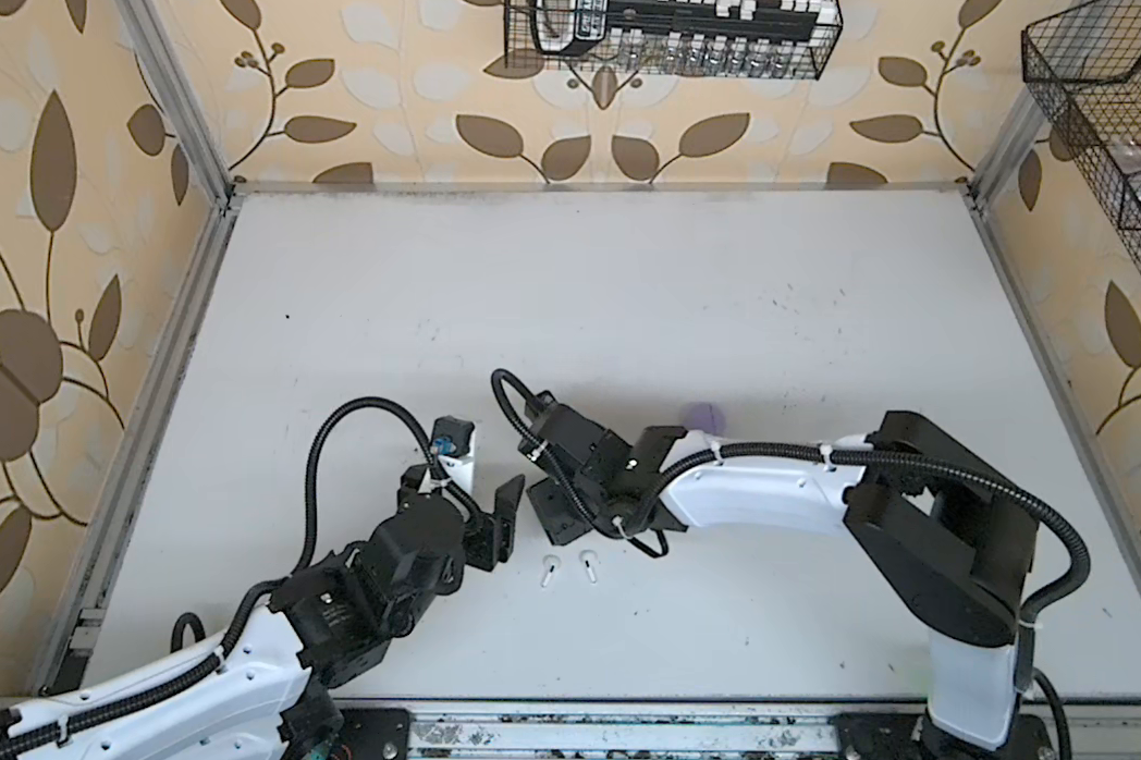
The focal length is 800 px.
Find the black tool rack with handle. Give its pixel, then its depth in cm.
(575, 5), 84.7 cm
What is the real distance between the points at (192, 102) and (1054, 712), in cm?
122.7
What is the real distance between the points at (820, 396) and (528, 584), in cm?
42.1
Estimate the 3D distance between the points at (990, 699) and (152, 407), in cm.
97.2
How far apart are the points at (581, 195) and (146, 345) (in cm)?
64.9
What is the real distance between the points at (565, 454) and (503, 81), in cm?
59.8
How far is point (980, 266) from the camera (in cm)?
113.7
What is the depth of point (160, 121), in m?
1.124
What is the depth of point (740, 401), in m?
0.976
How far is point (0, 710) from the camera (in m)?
0.464
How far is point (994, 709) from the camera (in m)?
0.590
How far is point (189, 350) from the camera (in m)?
1.078
